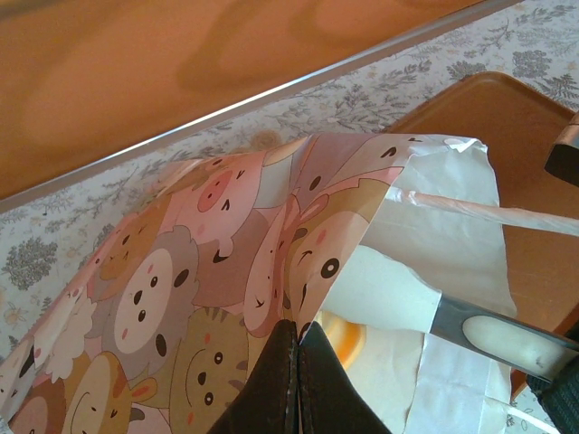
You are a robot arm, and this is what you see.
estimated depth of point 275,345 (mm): 76
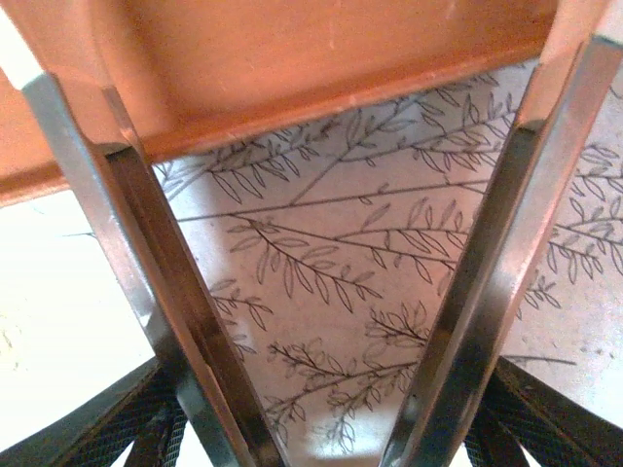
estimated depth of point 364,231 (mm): 94
